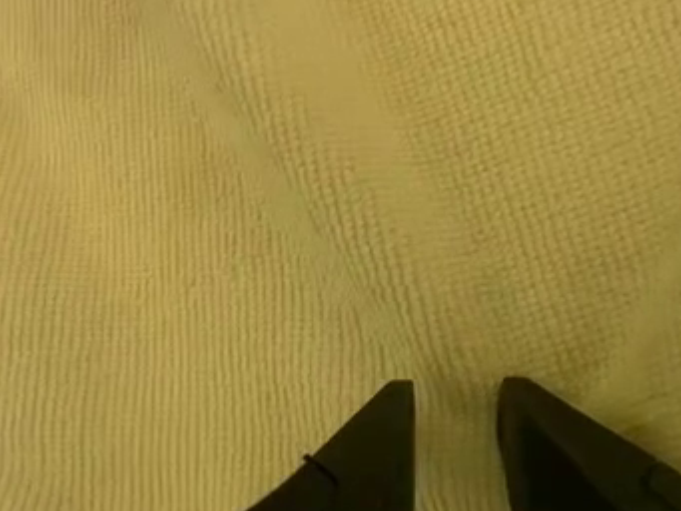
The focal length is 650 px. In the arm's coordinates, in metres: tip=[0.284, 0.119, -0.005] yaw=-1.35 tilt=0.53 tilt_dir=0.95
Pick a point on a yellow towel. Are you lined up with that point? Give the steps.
Yellow towel: at (616, 164)
Going straight down, the gripper lands at: (459, 403)
Gap right in the picture: about 0.024 m
Gap up in the picture: about 0.041 m
Picture right, in the arm's axes = (cos(yaw), sin(yaw)) = (cos(-1.35), sin(-1.35)) = (0.219, -0.976)
Picture up, in the arm's axes = (-sin(yaw), cos(yaw)) = (0.976, 0.219)
Move = gap right * picture right + gap up * picture up = 0.024 * (0.219, -0.976) + 0.041 * (0.976, 0.219) = (0.045, -0.014) m
New position = tip + move = (0.284, 0.119) + (0.045, -0.014) = (0.329, 0.105) m
Distance to move = sqrt(0.045^2 + (-0.014)^2) = 0.047 m
Lined up (within 0.02 m)? 0.047 >= 0.02, so no
